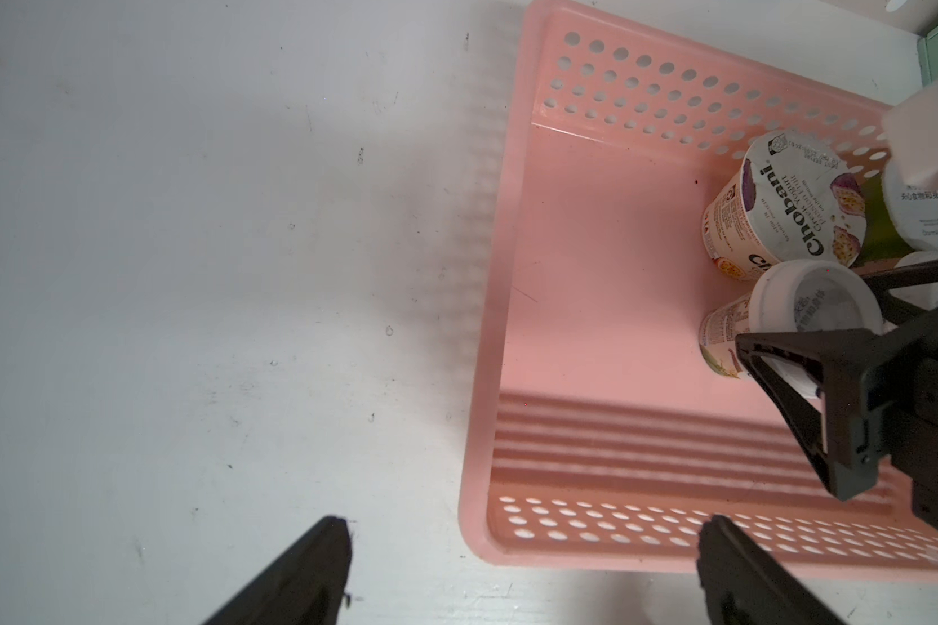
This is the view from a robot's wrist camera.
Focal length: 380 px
Query: Must the gripper travel right to line up horizontally with the pink basket at pixel 619,443, which stays where it is?
[A] No
[B] Yes
Result: B
Query: If the fingertips moved straight toward the Chobani cup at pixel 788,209 and could travel 57 centimeters, would they fall short of it?
[A] No
[B] Yes
Result: A
Query: quick one: in the image, would the pink basket at pixel 619,443 go down or up to get to the Chobani cup?
[A] down
[B] up
Result: B
